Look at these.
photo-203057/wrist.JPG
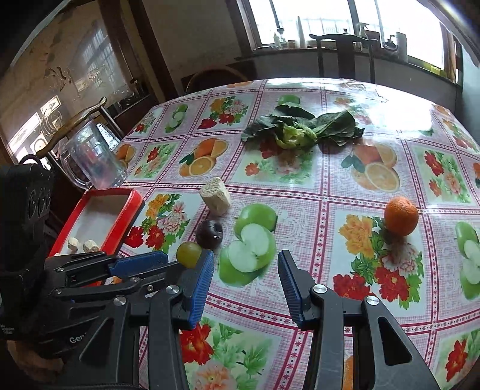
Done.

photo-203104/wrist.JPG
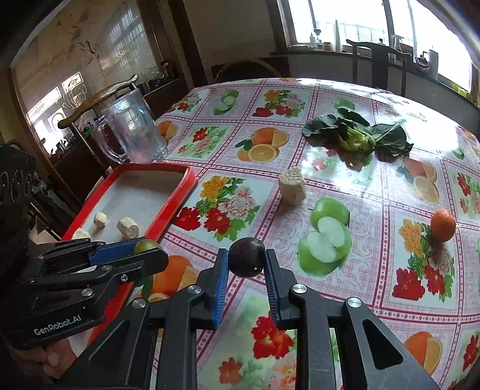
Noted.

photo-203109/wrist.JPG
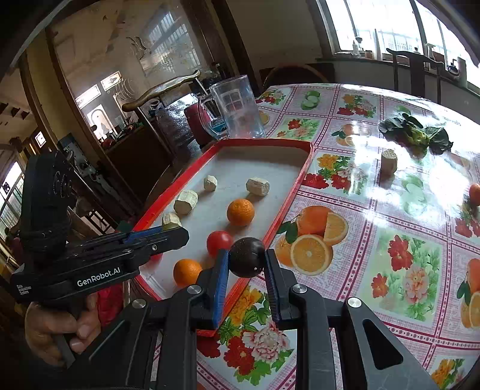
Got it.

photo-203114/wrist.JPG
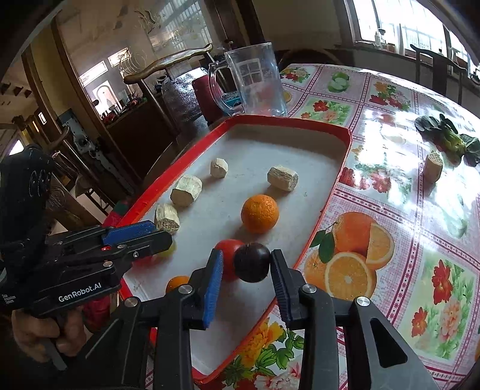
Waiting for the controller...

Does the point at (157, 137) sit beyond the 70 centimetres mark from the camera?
Yes
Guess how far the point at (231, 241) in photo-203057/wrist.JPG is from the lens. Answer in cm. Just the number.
17.4
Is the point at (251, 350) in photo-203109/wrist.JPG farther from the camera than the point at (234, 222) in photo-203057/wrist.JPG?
No
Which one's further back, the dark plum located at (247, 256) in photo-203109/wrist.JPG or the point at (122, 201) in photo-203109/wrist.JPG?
point at (122, 201) in photo-203109/wrist.JPG
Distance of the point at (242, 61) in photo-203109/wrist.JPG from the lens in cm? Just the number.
138.3
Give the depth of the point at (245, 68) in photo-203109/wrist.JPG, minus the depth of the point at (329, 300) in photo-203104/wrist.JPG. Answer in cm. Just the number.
136.6
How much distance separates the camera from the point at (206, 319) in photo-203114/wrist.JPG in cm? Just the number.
6.6
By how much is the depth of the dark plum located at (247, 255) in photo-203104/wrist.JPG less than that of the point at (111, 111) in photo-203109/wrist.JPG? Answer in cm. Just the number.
319.5
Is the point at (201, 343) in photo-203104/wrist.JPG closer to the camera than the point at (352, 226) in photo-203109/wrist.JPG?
Yes
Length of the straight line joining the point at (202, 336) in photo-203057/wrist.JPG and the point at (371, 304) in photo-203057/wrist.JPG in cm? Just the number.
12.4
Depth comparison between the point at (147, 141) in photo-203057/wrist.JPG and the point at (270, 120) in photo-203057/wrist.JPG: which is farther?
point at (147, 141) in photo-203057/wrist.JPG
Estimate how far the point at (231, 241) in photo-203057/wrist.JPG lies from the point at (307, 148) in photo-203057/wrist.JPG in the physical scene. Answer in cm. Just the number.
15.6
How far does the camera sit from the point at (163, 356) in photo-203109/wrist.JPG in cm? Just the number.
4.0
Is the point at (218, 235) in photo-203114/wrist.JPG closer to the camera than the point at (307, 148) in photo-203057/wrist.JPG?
Yes
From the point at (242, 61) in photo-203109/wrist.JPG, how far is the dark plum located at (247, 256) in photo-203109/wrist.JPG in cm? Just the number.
191.6
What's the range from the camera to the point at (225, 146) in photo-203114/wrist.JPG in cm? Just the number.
28.8
